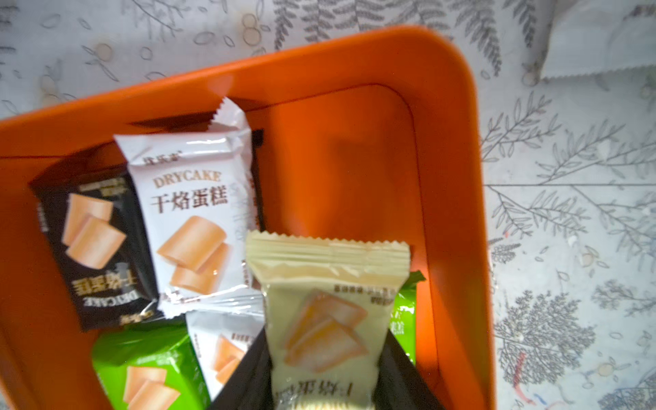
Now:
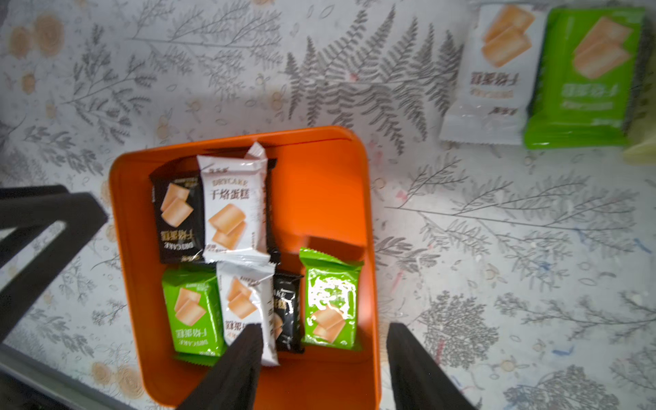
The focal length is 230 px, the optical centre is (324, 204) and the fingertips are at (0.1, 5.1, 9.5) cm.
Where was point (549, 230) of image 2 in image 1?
out of view
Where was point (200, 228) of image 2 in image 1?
[145, 264]
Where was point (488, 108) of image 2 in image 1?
[623, 10]
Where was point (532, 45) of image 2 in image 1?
out of view
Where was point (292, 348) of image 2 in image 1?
out of view
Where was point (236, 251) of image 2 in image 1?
[218, 294]
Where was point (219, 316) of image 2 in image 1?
[204, 393]
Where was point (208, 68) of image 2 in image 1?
out of view
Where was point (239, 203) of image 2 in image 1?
[211, 213]
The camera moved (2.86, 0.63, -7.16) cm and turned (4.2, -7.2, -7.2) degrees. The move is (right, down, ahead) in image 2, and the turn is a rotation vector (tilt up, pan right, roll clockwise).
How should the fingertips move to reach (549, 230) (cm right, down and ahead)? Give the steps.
Same point in image 1: out of view, so can't triangulate
Estimated depth ≈ 16.7 cm
Right of the camera = (x - centre x) · depth / focal length = (549 - 324) · 16.7 / 230 = 16.3 cm
Down from the camera = (y - centre y) · depth / focal length = (230 - 204) · 16.7 / 230 = 1.9 cm
From the fingertips = (right, down, depth) - fingertips = (16.3, 1.9, 16.7) - (0.1, 5.1, 9.5) = (16.2, -3.2, 7.2) cm
Between the fingers? no
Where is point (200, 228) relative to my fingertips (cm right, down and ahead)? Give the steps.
Same point in image 1: (145, 264)
Lens distortion: small
Without the rotation = (145, 264) rotated by (-4.2, 7.2, 7.2) degrees = (178, 257)
Parallax in y = 257 - 228 = 29 px
Pixels from centre = 257 - 204 = 53 px
Depth = (focal length · move down - pixels from centre · move ahead) / parallax = (230 · 0.63 - 53 · (-7.16)) / 29 = (144.9 - (-379.48)) / 29 = 524.38 / 29 = 18.1 cm
Right of the camera ≈ -9.8 cm
Down from the camera ≈ 1.7 cm
From the fingertips = (right, down, depth) - fingertips = (-9.8, 1.7, 18.1) - (0.1, 5.1, 9.5) = (-9.9, -3.4, 8.6) cm
Between the fingers? no
